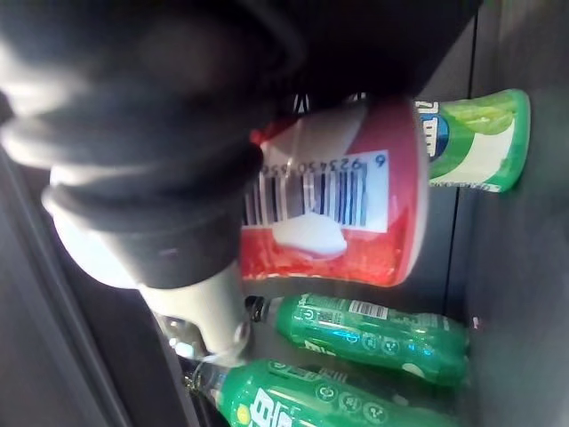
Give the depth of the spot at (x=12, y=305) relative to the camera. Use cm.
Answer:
22.7
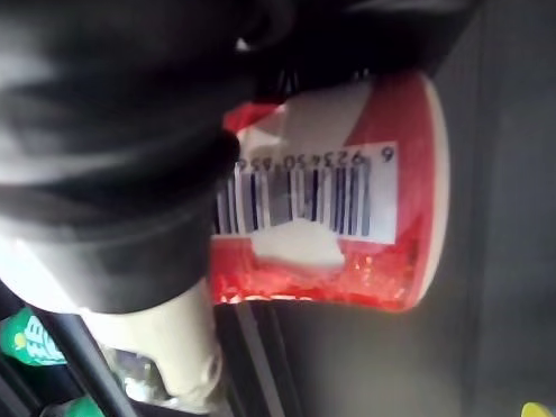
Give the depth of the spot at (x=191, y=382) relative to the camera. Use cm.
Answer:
8.1
